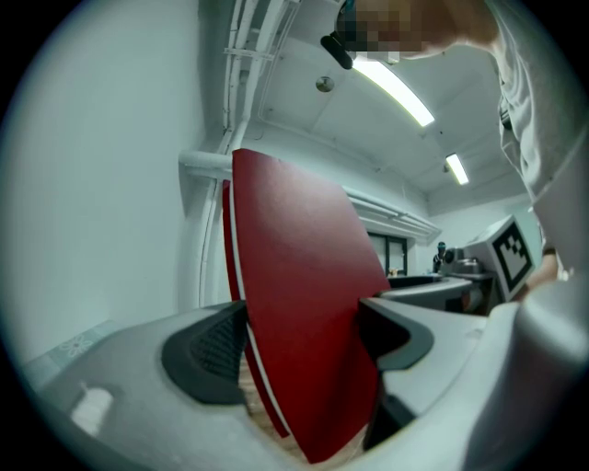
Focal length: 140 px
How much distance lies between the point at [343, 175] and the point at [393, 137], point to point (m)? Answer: 1.17
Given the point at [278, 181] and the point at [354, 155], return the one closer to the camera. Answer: point at [278, 181]
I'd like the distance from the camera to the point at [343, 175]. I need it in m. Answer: 2.07
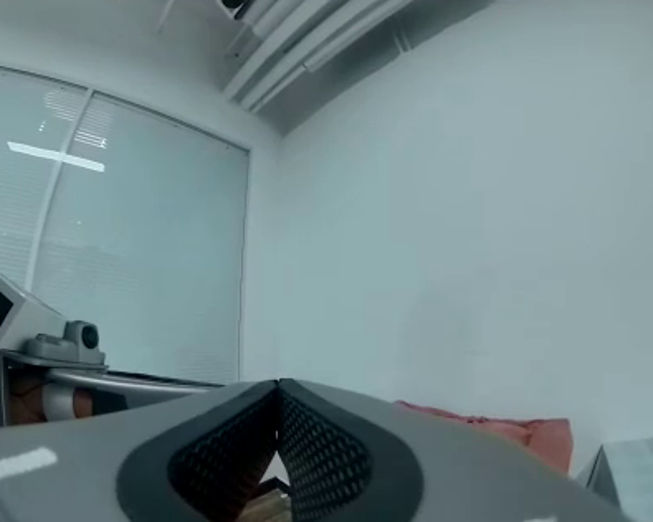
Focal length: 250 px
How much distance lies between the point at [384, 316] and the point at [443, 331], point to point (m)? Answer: 0.27
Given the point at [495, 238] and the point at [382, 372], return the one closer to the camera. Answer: point at [495, 238]
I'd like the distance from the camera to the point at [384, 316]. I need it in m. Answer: 1.14
